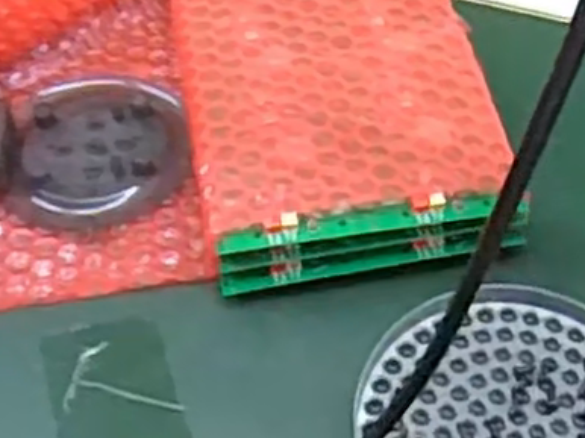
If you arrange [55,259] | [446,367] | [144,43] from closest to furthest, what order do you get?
[446,367] → [55,259] → [144,43]

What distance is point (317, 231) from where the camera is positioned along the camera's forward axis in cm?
39.5

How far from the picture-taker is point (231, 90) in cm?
43.2

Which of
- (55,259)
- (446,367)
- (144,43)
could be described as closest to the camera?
(446,367)

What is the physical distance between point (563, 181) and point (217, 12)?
18.1cm

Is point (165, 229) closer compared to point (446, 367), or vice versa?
point (446, 367)

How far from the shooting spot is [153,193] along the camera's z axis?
1.441 ft

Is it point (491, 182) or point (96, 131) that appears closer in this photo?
point (491, 182)

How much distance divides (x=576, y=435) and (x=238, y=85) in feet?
0.650

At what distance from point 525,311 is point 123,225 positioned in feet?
0.563

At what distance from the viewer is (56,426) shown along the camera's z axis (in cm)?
37.9

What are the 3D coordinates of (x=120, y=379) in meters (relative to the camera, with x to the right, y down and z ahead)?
(-0.064, 0.060, 0.389)

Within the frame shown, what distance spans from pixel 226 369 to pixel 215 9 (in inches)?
6.74

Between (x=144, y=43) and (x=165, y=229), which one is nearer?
(x=165, y=229)

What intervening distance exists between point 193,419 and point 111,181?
0.120 m

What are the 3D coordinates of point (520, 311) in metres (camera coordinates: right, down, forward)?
(0.090, 0.036, 0.393)

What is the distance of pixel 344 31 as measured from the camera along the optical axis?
1.493 feet

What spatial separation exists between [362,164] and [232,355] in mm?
91

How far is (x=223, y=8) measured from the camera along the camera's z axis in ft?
1.527

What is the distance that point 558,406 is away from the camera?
0.367m

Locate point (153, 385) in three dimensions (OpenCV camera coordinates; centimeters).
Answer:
(-5.2, 6.2, 38.9)

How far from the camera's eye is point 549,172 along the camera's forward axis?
0.467 meters

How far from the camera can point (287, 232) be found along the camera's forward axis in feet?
1.286
